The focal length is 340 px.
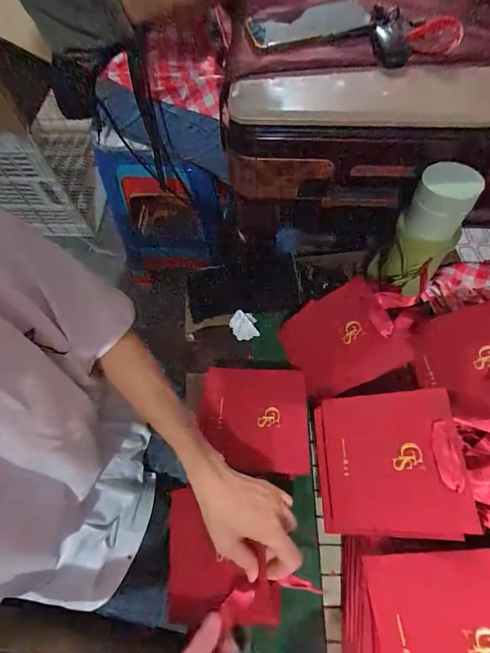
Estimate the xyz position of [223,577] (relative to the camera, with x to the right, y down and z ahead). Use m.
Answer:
(-0.024, 0.280, 0.377)

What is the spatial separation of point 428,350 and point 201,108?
0.606 m

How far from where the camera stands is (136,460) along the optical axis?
20.35 inches

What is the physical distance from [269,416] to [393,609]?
230 millimetres

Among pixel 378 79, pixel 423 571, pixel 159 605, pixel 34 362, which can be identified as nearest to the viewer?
pixel 34 362

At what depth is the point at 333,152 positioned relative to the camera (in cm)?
42.9

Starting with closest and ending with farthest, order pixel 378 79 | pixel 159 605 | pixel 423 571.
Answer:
pixel 423 571 < pixel 378 79 < pixel 159 605

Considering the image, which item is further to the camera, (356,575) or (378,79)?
(378,79)

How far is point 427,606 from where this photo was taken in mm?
319

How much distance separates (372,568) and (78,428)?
0.339 metres

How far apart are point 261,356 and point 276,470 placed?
6.97 inches

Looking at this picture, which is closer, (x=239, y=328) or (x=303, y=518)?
(x=303, y=518)

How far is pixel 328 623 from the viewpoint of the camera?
1.279 ft

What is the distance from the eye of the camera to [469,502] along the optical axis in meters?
0.329

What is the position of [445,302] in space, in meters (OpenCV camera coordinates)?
(0.332, -0.040, 0.560)

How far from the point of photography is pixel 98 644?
478mm

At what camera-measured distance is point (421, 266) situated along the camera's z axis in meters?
0.469

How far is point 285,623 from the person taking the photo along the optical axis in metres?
0.405

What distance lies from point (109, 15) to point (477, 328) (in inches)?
27.64

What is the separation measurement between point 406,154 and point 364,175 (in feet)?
0.178

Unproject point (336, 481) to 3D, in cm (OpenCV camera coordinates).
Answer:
(10.5, 17.9, 38.9)

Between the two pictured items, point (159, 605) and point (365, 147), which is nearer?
point (365, 147)

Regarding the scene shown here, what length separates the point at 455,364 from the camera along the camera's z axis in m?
0.454
